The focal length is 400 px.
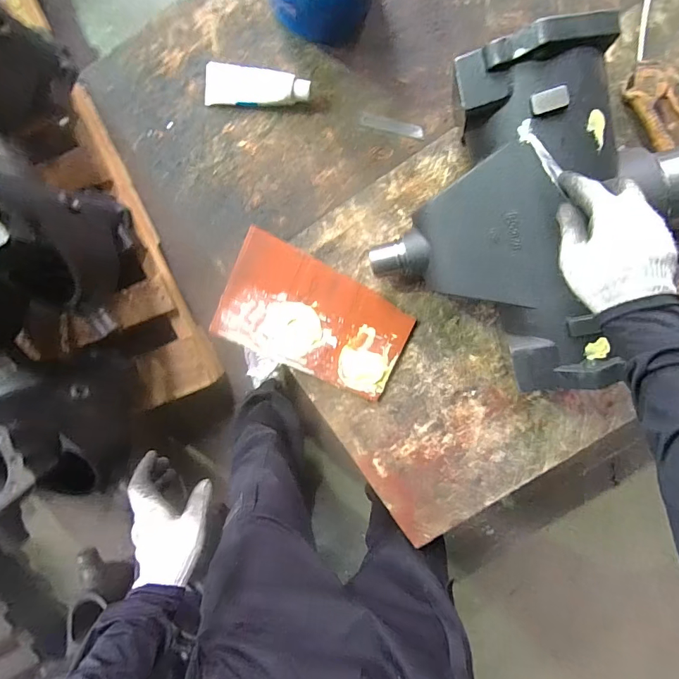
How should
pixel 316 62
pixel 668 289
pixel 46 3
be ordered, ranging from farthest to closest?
pixel 46 3 → pixel 316 62 → pixel 668 289

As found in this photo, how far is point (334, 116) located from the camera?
1.923 feet

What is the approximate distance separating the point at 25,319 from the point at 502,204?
3.253ft

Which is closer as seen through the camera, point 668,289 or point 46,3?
point 668,289

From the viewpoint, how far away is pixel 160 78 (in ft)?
1.866

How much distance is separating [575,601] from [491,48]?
151.0cm

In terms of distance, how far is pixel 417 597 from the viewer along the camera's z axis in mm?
630

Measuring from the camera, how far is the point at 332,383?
671 mm

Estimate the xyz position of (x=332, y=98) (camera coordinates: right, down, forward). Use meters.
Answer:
(-0.010, -0.357, 0.580)

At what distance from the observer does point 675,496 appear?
296 millimetres

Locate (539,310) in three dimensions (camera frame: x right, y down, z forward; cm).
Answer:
(25.1, -3.7, 49.9)

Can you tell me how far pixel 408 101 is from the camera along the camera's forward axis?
585 mm

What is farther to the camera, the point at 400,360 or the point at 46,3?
the point at 46,3

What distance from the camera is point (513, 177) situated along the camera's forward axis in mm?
465

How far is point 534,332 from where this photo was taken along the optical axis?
0.511 meters

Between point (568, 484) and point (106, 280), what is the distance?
136.6cm

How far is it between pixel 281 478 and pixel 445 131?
62.9 centimetres

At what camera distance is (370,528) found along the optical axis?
943 mm

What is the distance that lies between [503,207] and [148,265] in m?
0.857

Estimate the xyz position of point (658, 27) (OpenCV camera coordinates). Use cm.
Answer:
(48.1, -47.1, 57.8)

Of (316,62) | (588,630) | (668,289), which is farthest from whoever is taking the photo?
(588,630)

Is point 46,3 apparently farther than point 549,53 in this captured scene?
Yes

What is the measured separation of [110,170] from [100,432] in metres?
0.636
